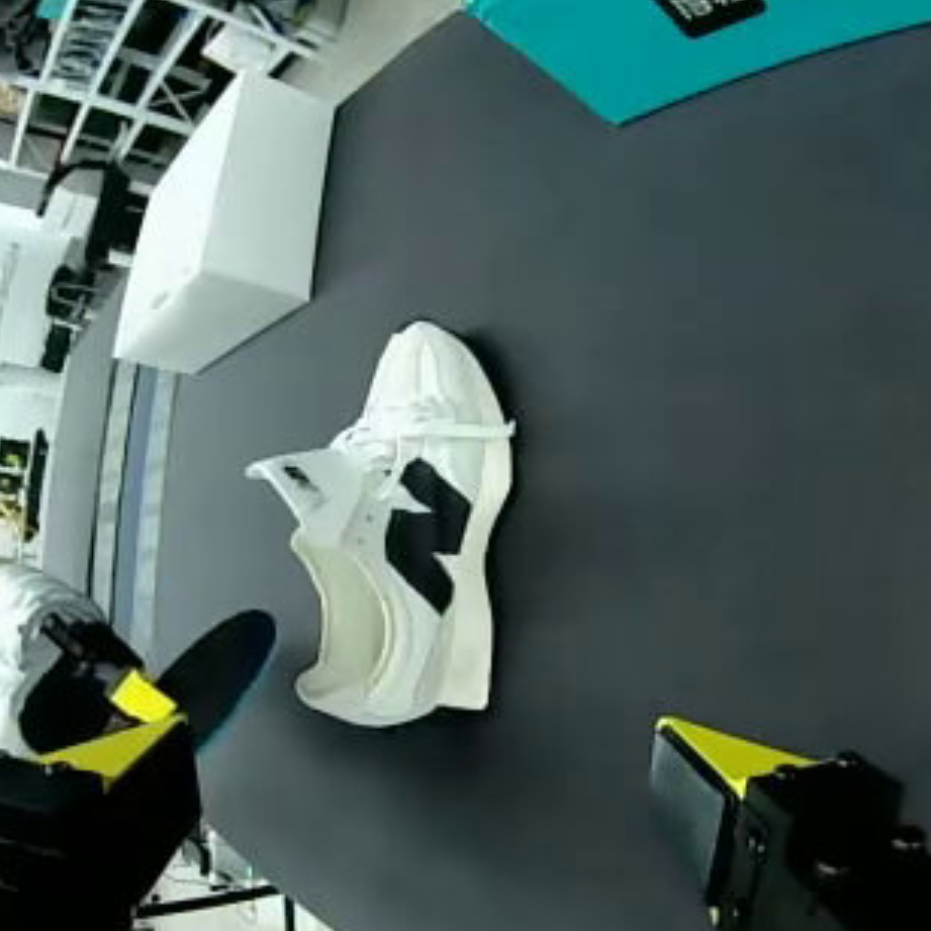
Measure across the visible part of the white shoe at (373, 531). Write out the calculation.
Physical size: about 14.5 cm
Opposite edges: (294, 549), (505, 503)
Size in pixels = sqrt((505 - 294)^2 + (549 - 503)^2) = 216 px
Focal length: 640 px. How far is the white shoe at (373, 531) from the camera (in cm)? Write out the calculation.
Depth = focal length * physical size / size in pixels = 640 * 14.5 / 216 = 43.0 cm
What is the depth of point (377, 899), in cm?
49.3
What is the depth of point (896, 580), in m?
0.240
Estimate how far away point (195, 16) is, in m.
2.665
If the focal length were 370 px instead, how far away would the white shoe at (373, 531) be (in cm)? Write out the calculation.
Depth = focal length * physical size / size in pixels = 370 * 14.5 / 216 = 24.8 cm
